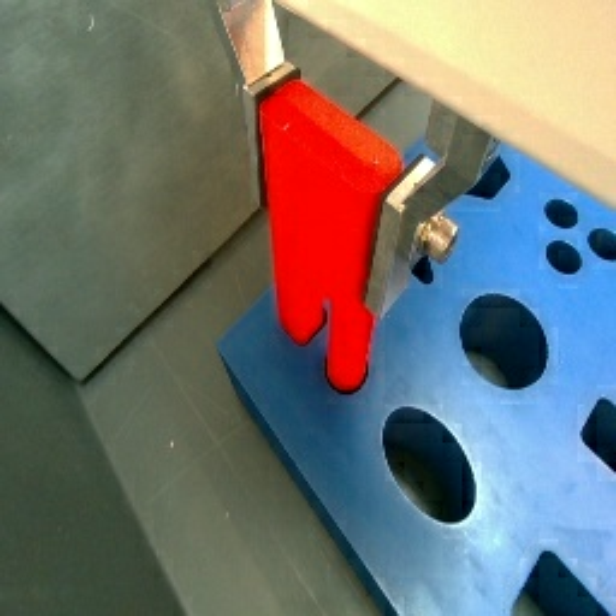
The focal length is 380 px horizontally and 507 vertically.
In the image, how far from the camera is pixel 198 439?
0.783 feet

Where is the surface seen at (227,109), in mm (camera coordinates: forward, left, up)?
(291, 57, 117)

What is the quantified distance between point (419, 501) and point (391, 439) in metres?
0.032

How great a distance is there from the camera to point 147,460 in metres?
0.236

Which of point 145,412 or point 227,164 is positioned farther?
point 227,164

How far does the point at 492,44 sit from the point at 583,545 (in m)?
0.162

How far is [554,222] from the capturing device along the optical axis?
0.785ft

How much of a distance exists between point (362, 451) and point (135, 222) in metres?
0.196

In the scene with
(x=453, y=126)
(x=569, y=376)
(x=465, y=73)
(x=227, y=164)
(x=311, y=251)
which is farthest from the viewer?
(x=227, y=164)

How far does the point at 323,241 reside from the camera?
13.2 cm

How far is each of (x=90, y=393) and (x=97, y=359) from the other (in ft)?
0.059

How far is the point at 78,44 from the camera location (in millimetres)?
243

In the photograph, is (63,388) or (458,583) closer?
(458,583)

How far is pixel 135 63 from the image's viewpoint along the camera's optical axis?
0.259 metres

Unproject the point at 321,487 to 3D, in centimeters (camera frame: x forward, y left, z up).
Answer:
(17.2, -0.9, -6.0)

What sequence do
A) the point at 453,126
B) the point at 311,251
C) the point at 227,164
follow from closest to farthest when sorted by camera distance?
1. the point at 453,126
2. the point at 311,251
3. the point at 227,164

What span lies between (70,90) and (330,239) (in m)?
0.215

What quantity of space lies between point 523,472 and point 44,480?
225 millimetres

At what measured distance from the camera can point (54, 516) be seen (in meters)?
0.173

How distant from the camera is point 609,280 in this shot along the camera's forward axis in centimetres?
20.3

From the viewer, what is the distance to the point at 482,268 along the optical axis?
8.42 inches

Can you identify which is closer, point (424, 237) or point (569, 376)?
point (424, 237)

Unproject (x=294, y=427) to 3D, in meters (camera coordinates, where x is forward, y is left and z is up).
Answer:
(0.185, 0.003, -0.043)
